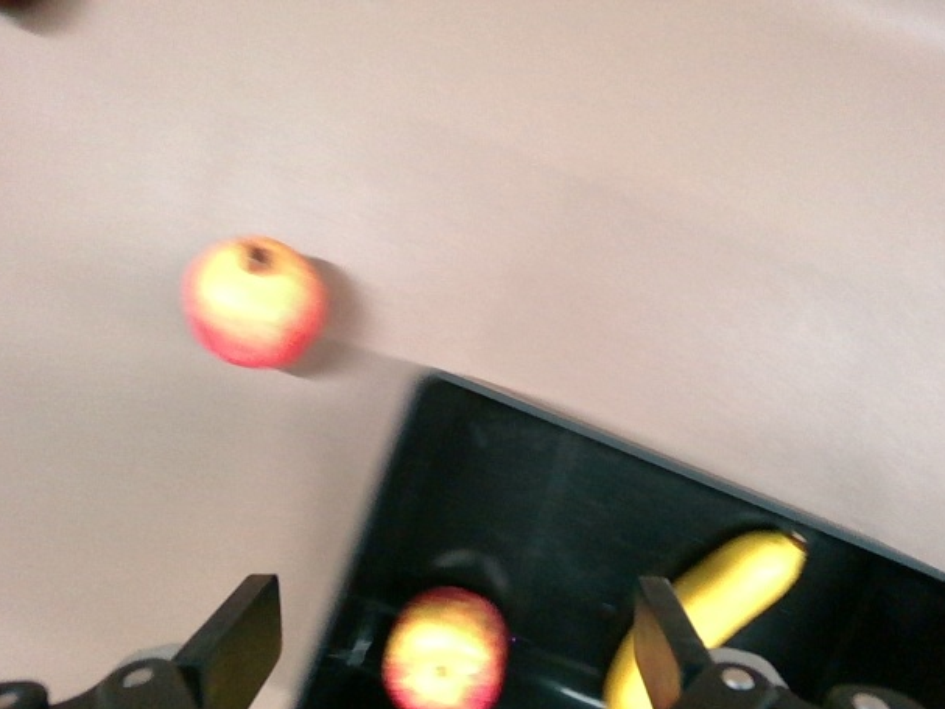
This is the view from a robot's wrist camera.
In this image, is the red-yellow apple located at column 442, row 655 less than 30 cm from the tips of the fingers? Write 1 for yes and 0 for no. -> 1
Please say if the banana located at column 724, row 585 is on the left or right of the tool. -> Easy: right.
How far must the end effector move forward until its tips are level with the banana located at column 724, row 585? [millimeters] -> Approximately 184 mm.
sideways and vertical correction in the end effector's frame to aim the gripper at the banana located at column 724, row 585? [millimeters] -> Move the gripper 145 mm right and 75 mm down.
